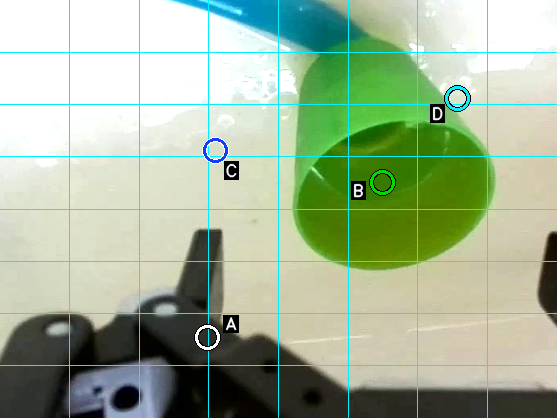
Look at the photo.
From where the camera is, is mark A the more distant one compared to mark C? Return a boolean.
False
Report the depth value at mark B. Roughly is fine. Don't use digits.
Two hundred seventy millimetres.
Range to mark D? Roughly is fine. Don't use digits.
Two hundred ninety-five millimetres.
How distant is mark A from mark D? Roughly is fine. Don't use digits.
Two hundred twenty-nine millimetres.
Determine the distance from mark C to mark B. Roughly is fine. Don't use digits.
Ninety-one millimetres.
